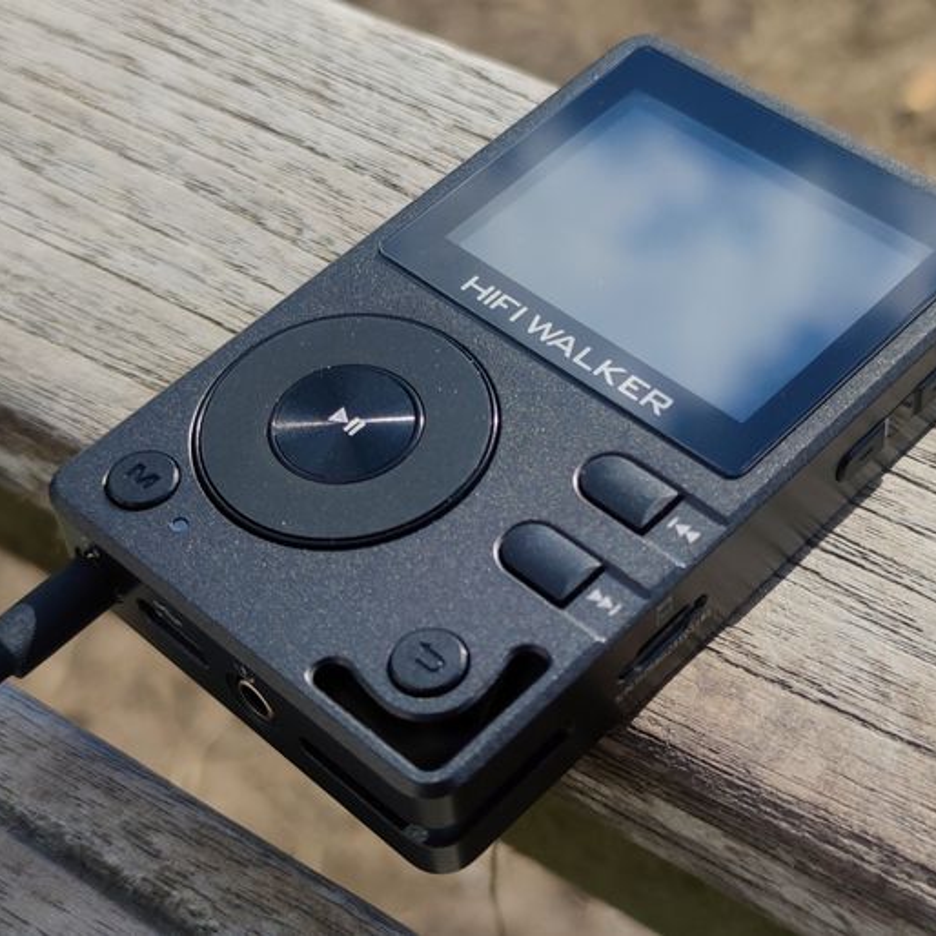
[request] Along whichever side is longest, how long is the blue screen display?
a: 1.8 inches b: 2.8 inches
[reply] a
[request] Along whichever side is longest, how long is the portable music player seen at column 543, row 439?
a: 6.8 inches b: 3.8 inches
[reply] b
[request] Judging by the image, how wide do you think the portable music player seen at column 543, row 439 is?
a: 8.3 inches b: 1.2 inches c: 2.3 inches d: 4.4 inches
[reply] c
